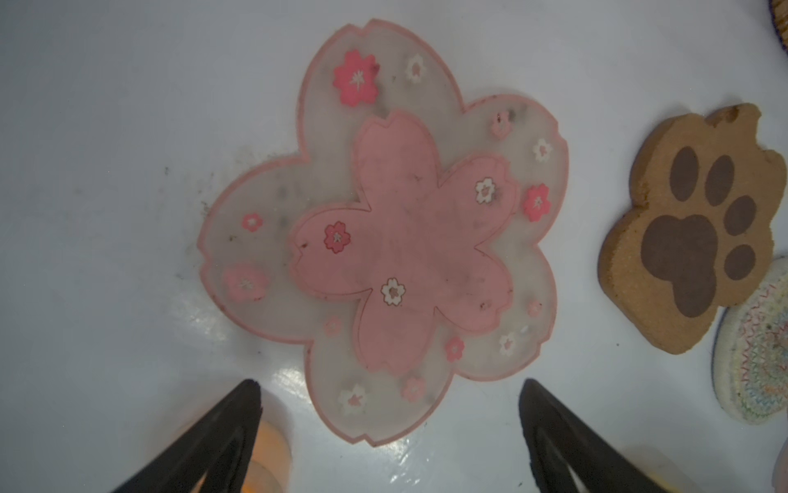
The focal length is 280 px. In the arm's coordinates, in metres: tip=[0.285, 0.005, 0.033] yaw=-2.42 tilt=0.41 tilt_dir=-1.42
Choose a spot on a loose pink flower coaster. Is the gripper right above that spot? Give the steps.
Loose pink flower coaster: pixel (384, 230)
Spot straight below the gripper: (373, 359)
Gap right in the picture ≈ 0.004 m
Gap up in the picture ≈ 0.052 m
Picture right, in the arm's axes = (cos(yaw), sin(yaw)) = (cos(-2.42), sin(-2.42)) = (-0.751, -0.661)
Picture up, in the arm's axes = (-sin(yaw), cos(yaw)) = (0.661, -0.751)
Move = gap right × picture right + gap up × picture up = 0.004 × (-0.751, -0.661) + 0.052 × (0.661, -0.751) = (0.031, -0.042) m
New position = tip + move = (0.285, 0.005) + (0.031, -0.042) = (0.316, -0.037) m
Distance to move = √(0.031² + (-0.042)²) = 0.052 m
Lined up (within 0.02 m)? 0.052 ≥ 0.02, so no
